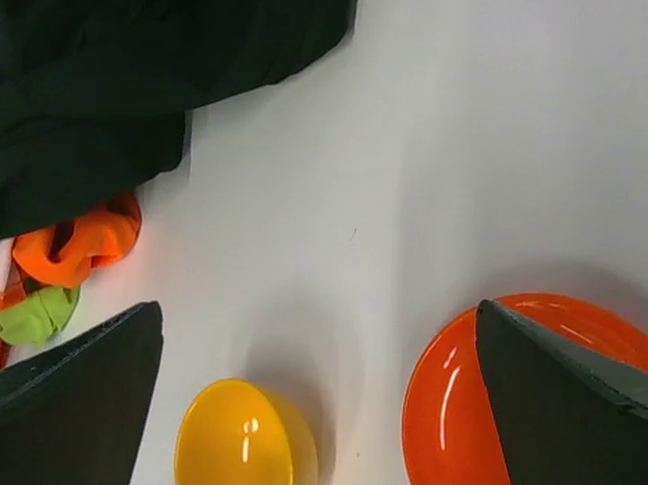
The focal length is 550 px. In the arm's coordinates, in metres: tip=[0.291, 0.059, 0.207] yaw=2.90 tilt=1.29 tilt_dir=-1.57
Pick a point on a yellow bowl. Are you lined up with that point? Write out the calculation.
Yellow bowl: at (246, 464)
Where the gripper would land if it went straight down: (546, 366)
Gap right in the picture ≈ -0.210 m
Gap up in the picture ≈ -0.056 m
Picture right, in the arm's axes = (cos(yaw), sin(yaw)) = (cos(2.90), sin(2.90)) = (-0.971, 0.239)
Picture up, in the arm's axes = (-sin(yaw), cos(yaw)) = (-0.239, -0.971)
Move = gap right × picture right + gap up × picture up = -0.210 × (-0.971, 0.239) + (-0.056) × (-0.239, -0.971) = (0.217, 0.004) m
Target = tip + move = (0.291, 0.059) + (0.217, 0.004) = (0.508, 0.063) m
Distance to move = √(0.217² + 0.004²) = 0.217 m
Lined up (within 0.02 m)? 0.217 ≥ 0.02, so no
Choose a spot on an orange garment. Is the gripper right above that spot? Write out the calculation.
Orange garment: at (98, 239)
Where the gripper would land if it went straight down: (546, 366)
Gap right in the picture ≈ -0.398 m
Gap up in the picture ≈ 0.146 m
Picture right, in the arm's axes = (cos(yaw), sin(yaw)) = (cos(2.90), sin(2.90)) = (-0.971, 0.239)
Picture up, in the arm's axes = (-sin(yaw), cos(yaw)) = (-0.239, -0.971)
Move = gap right × picture right + gap up × picture up = -0.398 × (-0.971, 0.239) + 0.146 × (-0.239, -0.971) = (0.352, -0.237) m
Target = tip + move = (0.291, 0.059) + (0.352, -0.237) = (0.643, -0.178) m
Distance to move = √(0.352² + (-0.237)²) = 0.424 m
Lined up (within 0.02 m)? 0.424 ≥ 0.02, so no
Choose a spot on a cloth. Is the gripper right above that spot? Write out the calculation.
Cloth: at (138, 17)
Where the gripper would land if it went straight down: (546, 366)
Gap right in the picture ≈ -0.245 m
Gap up in the picture ≈ 0.283 m
Picture right, in the arm's axes = (cos(yaw), sin(yaw)) = (cos(2.90), sin(2.90)) = (-0.971, 0.239)
Picture up, in the arm's axes = (-sin(yaw), cos(yaw)) = (-0.239, -0.971)
Move = gap right × picture right + gap up × picture up = -0.245 × (-0.971, 0.239) + 0.283 × (-0.239, -0.971) = (0.170, -0.333) m
Target = tip + move = (0.291, 0.059) + (0.170, -0.333) = (0.461, -0.274) m
Distance to move = √(0.170² + (-0.333)²) = 0.374 m
Lined up (within 0.02 m)? 0.374 ≥ 0.02, so no
